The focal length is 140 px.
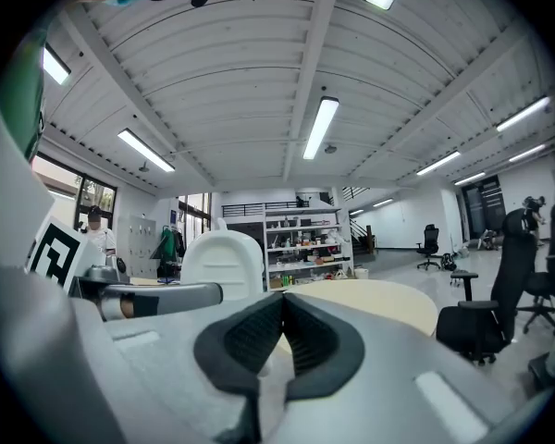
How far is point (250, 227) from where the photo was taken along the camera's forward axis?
644.4 cm

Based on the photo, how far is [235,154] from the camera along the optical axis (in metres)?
2.542

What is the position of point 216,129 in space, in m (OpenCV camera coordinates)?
(-0.935, -1.415, 1.813)

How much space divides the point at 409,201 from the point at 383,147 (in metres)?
3.366

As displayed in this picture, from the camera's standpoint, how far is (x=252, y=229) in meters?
6.451

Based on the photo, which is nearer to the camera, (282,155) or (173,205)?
(282,155)

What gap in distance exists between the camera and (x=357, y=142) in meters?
2.208

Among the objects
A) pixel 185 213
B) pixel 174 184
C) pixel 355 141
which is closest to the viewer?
pixel 355 141

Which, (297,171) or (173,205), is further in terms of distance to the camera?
(173,205)

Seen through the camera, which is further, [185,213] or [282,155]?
[185,213]

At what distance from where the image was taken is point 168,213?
3.984 metres

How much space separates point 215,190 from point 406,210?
658.2 cm

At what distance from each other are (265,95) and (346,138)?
1593mm

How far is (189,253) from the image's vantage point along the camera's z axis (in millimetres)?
141

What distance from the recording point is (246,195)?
572.9 cm

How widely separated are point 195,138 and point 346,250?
3746 mm

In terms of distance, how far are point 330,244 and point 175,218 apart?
4.986 meters

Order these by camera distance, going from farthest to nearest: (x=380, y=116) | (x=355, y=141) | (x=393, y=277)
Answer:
(x=393, y=277)
(x=355, y=141)
(x=380, y=116)

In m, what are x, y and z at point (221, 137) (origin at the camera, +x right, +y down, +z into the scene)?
(-0.931, -1.391, 2.014)

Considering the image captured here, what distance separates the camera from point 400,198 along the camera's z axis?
424.1 centimetres

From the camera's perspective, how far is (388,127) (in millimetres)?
1686

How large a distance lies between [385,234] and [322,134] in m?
5.457

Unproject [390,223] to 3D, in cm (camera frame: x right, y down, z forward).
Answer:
(464.7, 4.3, 470.8)
